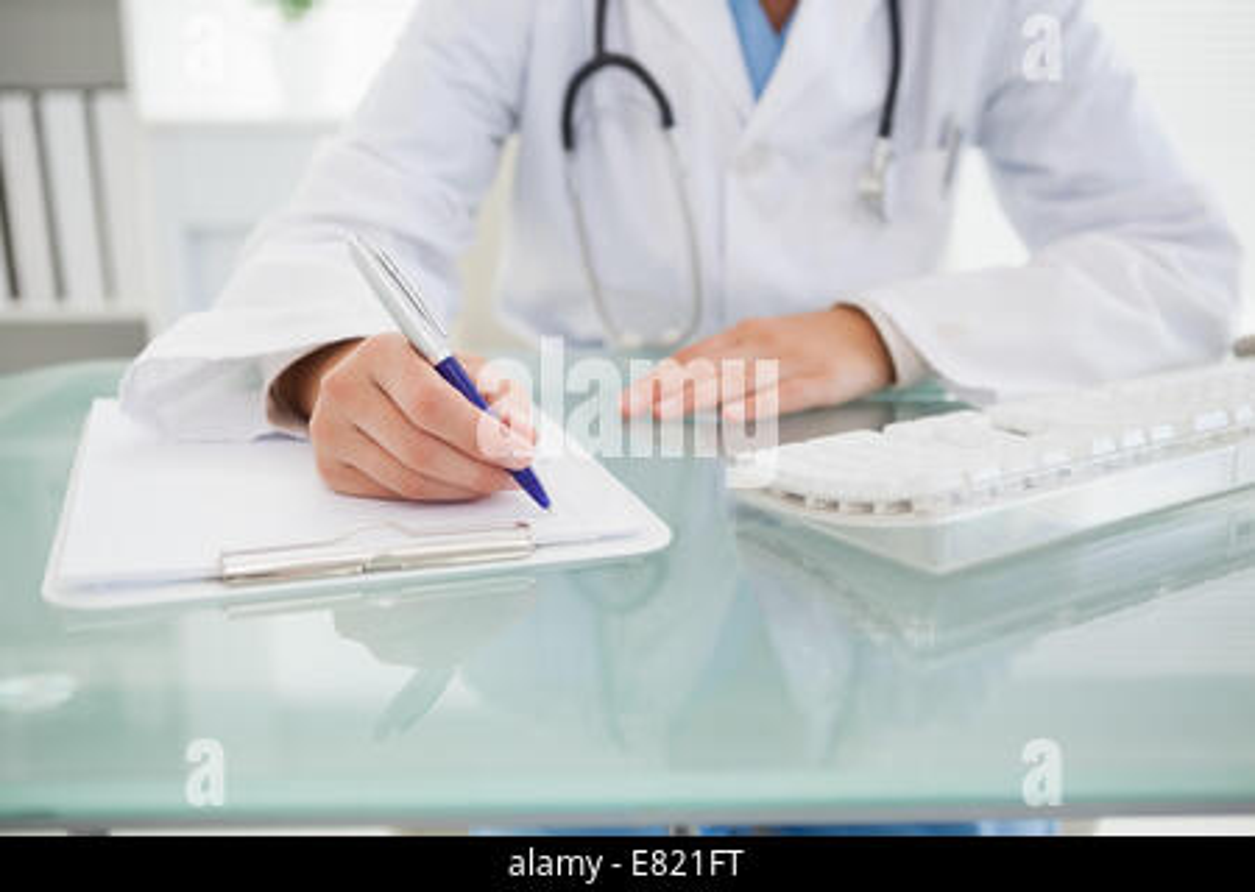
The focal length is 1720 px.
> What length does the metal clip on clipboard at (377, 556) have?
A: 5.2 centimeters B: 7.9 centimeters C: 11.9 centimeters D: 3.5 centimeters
C
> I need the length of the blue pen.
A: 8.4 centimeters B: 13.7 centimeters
B
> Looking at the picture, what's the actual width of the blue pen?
1.3 centimeters
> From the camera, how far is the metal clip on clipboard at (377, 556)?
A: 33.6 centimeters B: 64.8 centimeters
B
